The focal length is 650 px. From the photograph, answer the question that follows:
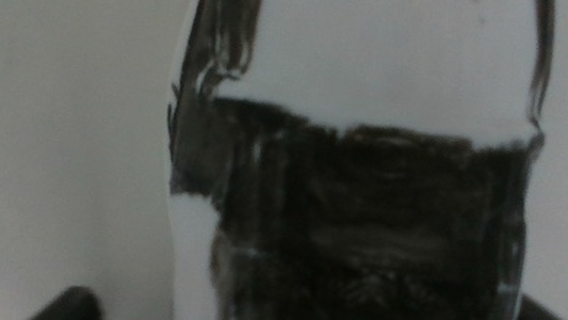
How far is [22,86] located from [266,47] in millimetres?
59

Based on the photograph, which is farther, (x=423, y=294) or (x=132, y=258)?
(x=132, y=258)

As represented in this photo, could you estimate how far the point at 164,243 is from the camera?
0.388 ft

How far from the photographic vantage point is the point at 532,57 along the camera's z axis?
0.114 m

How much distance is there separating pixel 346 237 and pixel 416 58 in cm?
2.2

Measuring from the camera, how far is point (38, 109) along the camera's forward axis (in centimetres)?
11.4

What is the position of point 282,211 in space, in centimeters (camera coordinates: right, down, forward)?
(0.0, 0.6, 7.4)

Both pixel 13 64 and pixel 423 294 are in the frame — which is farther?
pixel 13 64

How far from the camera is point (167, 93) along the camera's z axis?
0.377 ft

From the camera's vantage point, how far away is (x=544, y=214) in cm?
12.0

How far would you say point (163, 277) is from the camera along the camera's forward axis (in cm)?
11.9

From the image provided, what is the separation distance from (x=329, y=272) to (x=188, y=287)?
0.020m

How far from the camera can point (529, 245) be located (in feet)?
0.395

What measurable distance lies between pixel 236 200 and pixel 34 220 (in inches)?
2.27

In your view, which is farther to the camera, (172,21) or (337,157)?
(172,21)

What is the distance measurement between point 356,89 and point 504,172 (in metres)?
0.025

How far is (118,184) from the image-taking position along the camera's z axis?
0.382ft

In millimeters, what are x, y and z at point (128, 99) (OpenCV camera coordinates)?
(-27, -11, 115)

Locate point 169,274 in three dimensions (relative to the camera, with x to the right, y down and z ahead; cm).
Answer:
(-2.1, 2.1, 11.9)

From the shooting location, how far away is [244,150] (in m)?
0.075
